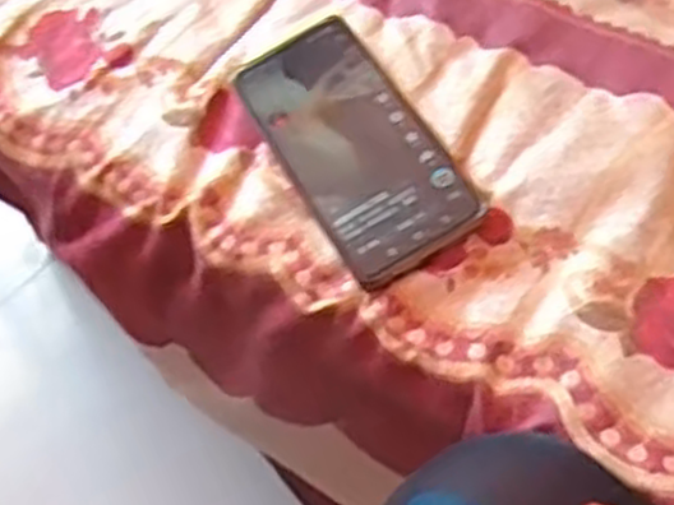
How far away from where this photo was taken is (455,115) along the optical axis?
540 mm

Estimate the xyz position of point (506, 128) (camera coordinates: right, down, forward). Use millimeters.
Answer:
(91, -67, 527)

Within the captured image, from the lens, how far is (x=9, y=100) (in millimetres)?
617

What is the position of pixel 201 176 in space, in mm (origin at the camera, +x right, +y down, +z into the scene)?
(-76, -42, 555)

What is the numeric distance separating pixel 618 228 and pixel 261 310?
18.9cm

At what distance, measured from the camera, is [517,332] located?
474 mm

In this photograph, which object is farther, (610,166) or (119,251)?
(119,251)

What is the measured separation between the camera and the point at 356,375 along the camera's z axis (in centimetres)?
49.9

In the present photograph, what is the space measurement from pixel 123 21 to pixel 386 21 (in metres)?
0.173

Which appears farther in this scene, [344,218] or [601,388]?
[344,218]

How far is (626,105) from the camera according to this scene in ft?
1.729

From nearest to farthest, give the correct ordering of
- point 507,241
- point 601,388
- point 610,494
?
1. point 610,494
2. point 601,388
3. point 507,241

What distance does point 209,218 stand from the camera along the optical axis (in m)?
0.540

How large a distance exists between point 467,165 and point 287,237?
0.103 metres

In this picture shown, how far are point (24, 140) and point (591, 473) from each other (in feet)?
1.286

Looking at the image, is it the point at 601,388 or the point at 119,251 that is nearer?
the point at 601,388

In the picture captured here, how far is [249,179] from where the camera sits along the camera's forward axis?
0.544 meters

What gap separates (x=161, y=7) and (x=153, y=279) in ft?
0.615

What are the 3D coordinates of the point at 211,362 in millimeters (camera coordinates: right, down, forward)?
(-75, 66, 596)

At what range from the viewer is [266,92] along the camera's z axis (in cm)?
56.1

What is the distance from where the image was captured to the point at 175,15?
633mm

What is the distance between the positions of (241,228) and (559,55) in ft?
0.673

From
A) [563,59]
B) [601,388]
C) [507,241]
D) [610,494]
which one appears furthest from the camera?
[563,59]
